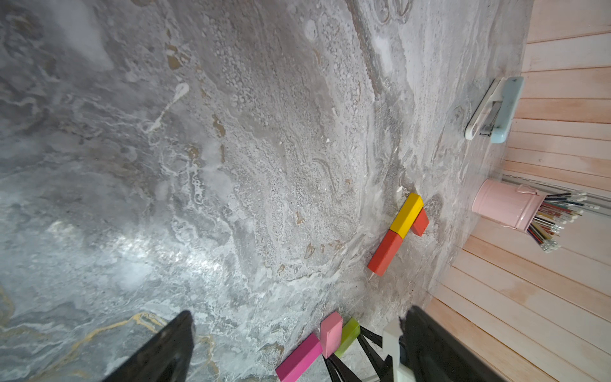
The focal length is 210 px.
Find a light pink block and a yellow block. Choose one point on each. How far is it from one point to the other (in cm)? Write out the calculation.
Light pink block: at (332, 322), depth ≈ 28.0 cm
Yellow block: at (412, 206), depth ≈ 29.9 cm
Difference in the image plane ≈ 18.3 cm
Depth difference = 29.9 - 28.0 = 1.9 cm
Distance = sqrt(difference in the image plane^2 + depth difference^2) = sqrt(18.3^2 + 1.9^2) = 18.4 cm
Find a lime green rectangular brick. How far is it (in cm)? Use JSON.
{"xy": [351, 330], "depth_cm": 32.3}
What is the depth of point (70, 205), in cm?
9.5
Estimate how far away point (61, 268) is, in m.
0.101
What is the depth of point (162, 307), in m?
0.139
